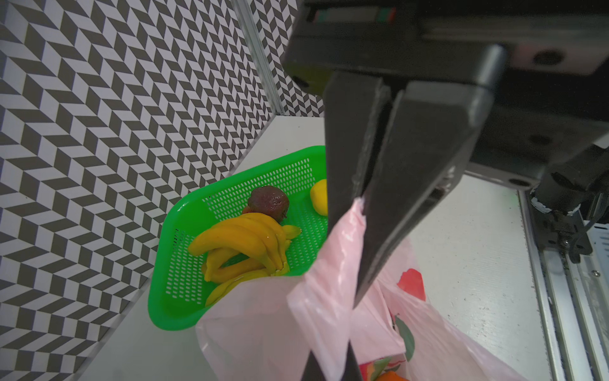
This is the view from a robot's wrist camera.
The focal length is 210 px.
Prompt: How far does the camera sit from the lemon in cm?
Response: 44.0 centimetres

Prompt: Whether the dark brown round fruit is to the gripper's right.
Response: no

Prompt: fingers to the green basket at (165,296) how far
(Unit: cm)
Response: 36.2 centimetres

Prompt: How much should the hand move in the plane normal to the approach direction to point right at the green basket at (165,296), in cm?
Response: 25.5 centimetres to the left, 18.0 centimetres down

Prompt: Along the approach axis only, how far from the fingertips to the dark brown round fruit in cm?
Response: 33.6 centimetres

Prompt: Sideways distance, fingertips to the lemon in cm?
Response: 1.0 centimetres to the left

